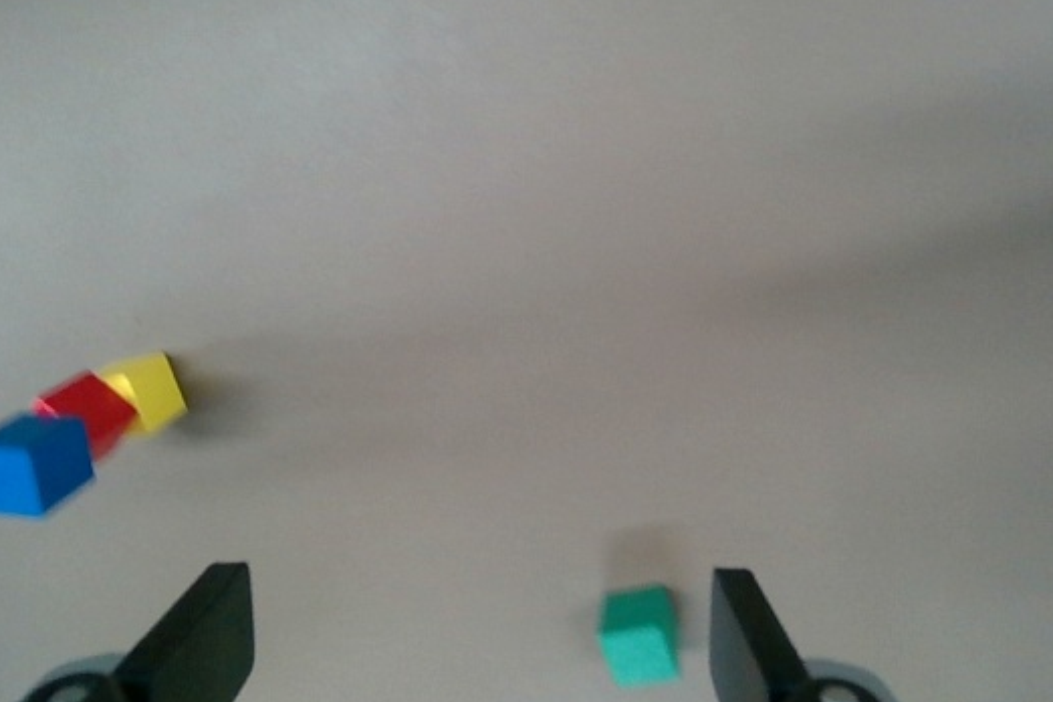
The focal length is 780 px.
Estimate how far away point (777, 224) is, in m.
0.50
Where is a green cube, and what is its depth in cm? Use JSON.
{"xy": [642, 634], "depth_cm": 55.6}
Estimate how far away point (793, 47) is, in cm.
46.9
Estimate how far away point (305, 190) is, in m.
0.55
